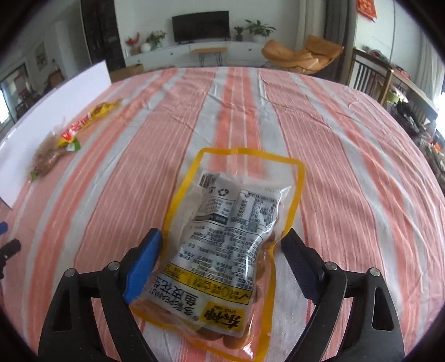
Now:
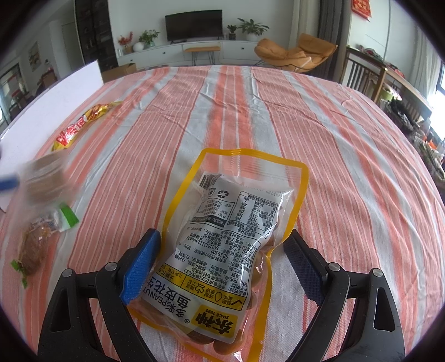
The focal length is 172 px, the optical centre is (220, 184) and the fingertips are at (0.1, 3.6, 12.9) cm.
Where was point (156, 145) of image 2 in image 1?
[164, 145]
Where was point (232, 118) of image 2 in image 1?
[240, 120]
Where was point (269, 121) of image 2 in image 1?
[277, 122]
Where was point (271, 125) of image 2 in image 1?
[278, 127]
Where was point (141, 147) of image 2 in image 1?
[149, 147]
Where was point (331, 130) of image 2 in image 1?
[337, 132]
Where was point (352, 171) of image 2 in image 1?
[358, 172]
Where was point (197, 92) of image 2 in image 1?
[206, 94]
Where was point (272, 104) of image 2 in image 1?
[280, 106]
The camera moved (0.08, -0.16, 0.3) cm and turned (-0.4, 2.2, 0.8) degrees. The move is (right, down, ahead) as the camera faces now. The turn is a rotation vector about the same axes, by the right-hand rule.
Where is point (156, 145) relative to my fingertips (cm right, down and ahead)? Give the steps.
In image 1: (164, 145)
Lens distortion: small
Corrected for the turn = (164, 145) rotated by (0.4, -2.2, -0.8) degrees = (156, 144)
Disparity in y = 144 − 145 = -1 px, too small to triangulate
Depth ≈ 18.6 cm
Right of the camera ≈ -7.5 cm
Down from the camera ≈ -4.5 cm
Offset = (right, down, depth) − fingertips = (-7.5, -4.5, 18.6) − (0.1, 3.6, 12.9) = (-7.6, -8.1, 5.7) cm
Is that point where the fingertips would close? no
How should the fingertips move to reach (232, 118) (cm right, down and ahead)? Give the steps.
In image 1: (240, 120)
Lens distortion: small
Corrected for the turn = (240, 120) rotated by (0.4, -2.2, -0.8) degrees = (232, 119)
Disparity in y = 119 − 118 = 1 px, too small to triangulate
Depth ≈ 21.5 cm
Right of the camera ≈ 1.6 cm
Down from the camera ≈ -8.7 cm
Offset = (right, down, depth) − fingertips = (1.6, -8.7, 21.5) − (0.1, 3.6, 12.9) = (1.5, -12.3, 8.6) cm
Is that point where the fingertips would close? no
